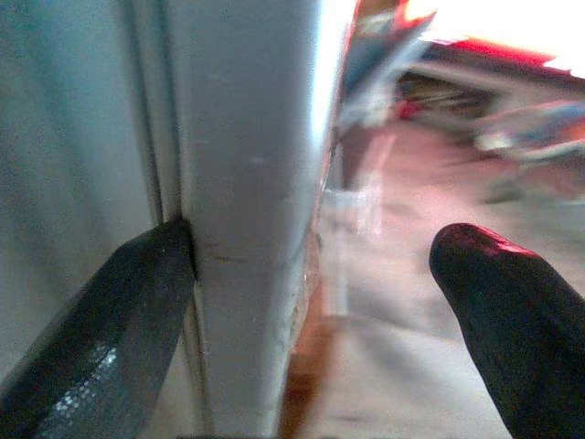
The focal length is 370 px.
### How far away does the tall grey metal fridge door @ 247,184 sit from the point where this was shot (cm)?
7.7 cm

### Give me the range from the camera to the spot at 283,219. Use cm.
8.3 cm

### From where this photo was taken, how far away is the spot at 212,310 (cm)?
10.3 cm

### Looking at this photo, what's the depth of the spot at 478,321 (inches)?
3.1 in

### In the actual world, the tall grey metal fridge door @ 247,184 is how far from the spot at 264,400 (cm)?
9.8 cm

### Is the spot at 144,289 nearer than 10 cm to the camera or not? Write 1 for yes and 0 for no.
1

